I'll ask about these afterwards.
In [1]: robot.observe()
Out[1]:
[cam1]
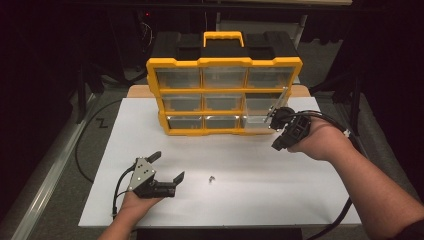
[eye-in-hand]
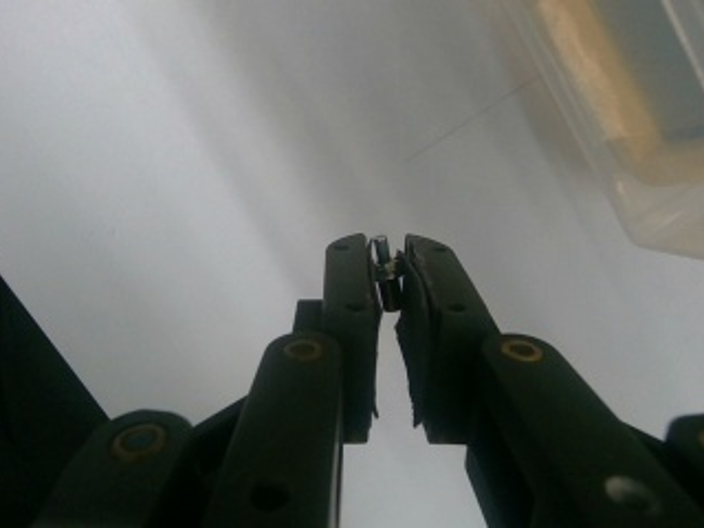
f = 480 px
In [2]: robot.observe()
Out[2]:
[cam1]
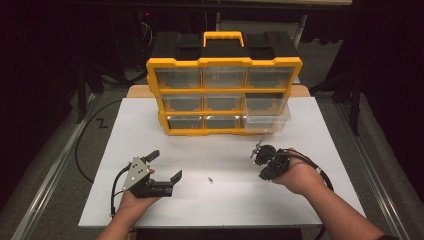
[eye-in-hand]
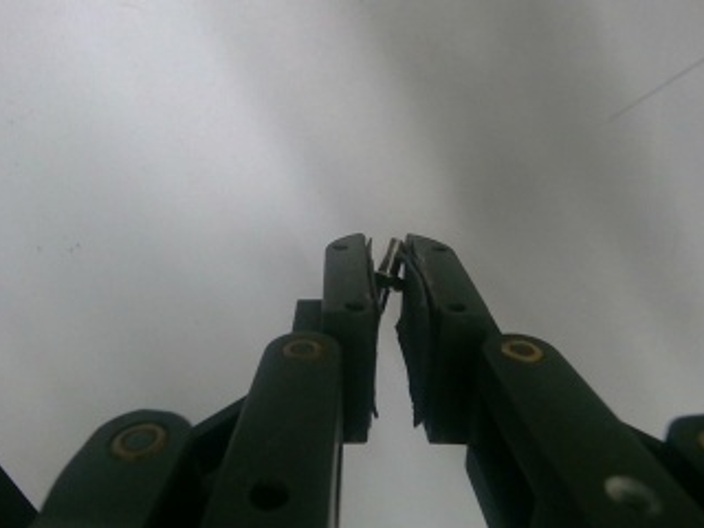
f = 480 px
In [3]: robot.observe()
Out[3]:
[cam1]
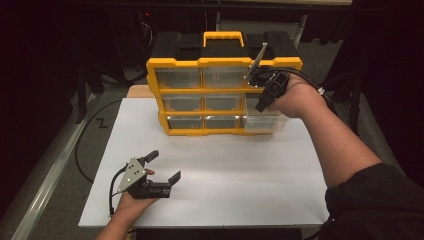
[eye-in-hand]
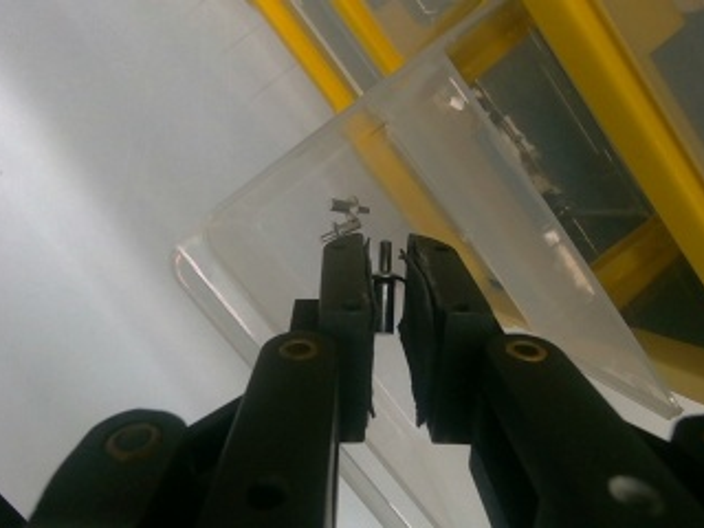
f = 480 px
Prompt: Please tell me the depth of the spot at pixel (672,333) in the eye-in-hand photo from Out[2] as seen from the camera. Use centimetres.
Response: 14.8

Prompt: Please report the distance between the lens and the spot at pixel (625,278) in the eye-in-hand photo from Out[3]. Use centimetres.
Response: 20.0

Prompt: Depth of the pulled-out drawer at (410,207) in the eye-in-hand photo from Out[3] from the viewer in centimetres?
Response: 29.9

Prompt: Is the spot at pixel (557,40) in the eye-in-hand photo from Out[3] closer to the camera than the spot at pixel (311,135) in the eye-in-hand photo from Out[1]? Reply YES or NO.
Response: YES

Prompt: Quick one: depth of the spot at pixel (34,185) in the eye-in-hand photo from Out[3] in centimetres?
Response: 27.7

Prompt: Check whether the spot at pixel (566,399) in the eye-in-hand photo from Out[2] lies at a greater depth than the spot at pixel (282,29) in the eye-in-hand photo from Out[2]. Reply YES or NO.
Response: NO

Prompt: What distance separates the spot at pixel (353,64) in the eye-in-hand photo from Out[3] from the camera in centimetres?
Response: 26.0

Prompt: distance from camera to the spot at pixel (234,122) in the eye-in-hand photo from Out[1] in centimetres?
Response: 24.3

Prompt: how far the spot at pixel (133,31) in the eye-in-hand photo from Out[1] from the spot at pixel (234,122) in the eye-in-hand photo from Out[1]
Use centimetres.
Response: 6.5

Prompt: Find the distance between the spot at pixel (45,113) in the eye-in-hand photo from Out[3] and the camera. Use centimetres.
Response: 27.4

